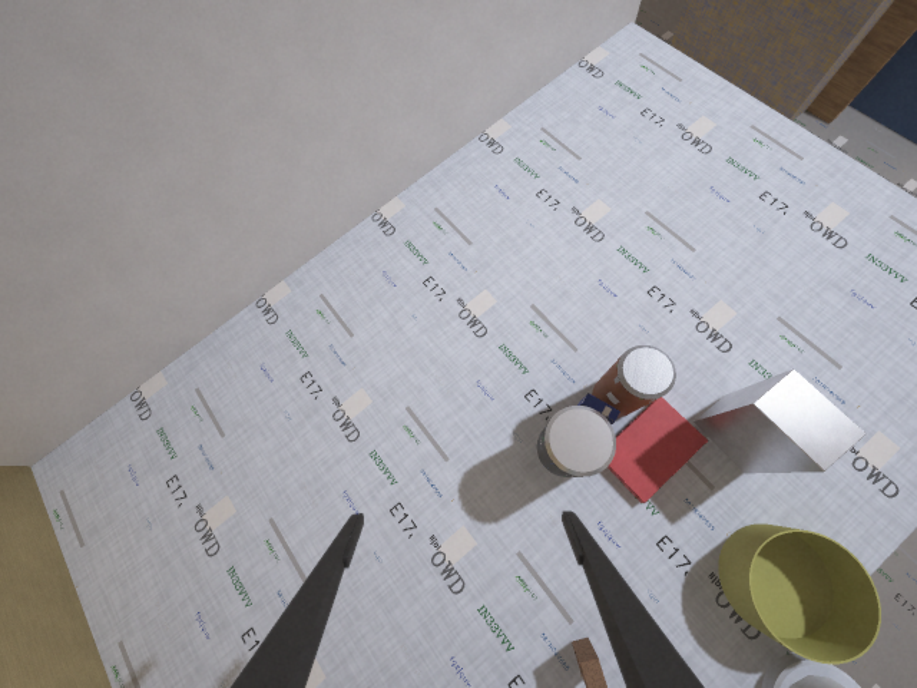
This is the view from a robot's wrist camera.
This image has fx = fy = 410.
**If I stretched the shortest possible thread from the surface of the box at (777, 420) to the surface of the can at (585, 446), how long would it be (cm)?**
12.4 centimeters

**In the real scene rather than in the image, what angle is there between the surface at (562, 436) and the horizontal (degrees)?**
0 degrees

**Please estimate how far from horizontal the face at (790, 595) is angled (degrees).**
0 degrees

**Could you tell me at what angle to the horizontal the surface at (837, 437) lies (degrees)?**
0 degrees

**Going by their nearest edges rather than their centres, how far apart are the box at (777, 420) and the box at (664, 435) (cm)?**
0.8 centimeters

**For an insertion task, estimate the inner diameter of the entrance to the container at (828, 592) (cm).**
10.5 centimeters

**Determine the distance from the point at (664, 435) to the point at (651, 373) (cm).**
13.5 centimeters

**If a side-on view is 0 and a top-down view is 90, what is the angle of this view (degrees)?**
71 degrees

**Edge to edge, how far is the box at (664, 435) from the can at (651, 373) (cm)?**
0.8 centimeters

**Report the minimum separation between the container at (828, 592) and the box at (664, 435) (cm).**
8.4 centimeters

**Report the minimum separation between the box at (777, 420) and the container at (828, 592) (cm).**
5.2 centimeters

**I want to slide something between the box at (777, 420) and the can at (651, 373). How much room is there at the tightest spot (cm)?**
6.8 centimeters

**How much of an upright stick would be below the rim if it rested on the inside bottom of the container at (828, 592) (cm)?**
5.4 centimeters

